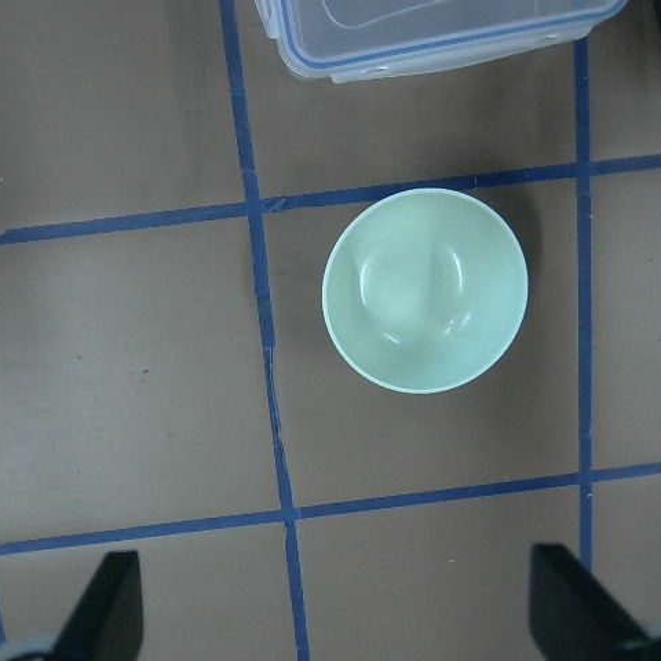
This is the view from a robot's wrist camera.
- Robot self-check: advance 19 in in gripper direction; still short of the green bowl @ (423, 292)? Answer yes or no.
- no
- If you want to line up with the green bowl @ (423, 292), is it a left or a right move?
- right
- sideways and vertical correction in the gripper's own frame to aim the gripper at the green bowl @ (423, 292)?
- 3.5 in right and 2.0 in up
